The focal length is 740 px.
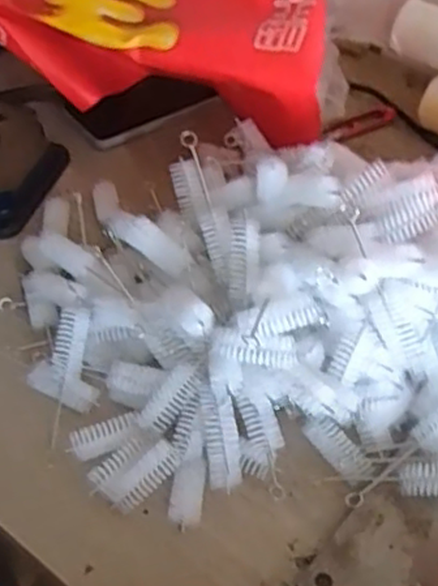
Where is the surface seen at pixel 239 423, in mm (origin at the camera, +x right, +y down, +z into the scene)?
(13, 83, 463)

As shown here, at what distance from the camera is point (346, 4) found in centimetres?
79.9

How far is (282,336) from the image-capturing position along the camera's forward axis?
438 millimetres

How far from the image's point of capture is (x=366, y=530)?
435mm

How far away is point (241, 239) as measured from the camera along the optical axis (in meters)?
0.497

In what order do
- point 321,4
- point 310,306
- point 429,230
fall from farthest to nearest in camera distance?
point 321,4, point 429,230, point 310,306

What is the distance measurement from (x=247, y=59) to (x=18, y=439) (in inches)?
13.16

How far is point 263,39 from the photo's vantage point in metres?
0.593

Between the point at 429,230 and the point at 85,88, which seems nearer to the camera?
the point at 429,230

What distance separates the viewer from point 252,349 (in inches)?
17.44

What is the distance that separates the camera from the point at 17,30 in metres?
0.640

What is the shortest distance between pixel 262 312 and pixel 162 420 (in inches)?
3.85

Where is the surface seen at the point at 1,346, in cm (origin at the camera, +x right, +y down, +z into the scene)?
(-15.5, 3.9, 52.4)

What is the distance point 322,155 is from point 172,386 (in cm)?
18.4

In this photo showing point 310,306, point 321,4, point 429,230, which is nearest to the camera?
point 310,306

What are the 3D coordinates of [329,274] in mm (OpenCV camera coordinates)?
(68, -10, 461)

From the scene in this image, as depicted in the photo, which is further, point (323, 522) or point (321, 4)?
point (321, 4)

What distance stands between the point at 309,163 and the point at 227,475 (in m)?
0.214

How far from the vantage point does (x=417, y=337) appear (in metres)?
0.459

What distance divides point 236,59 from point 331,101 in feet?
0.538

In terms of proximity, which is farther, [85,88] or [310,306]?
[85,88]

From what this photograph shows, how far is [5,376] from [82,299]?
76 millimetres

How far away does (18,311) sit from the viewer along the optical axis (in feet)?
1.805
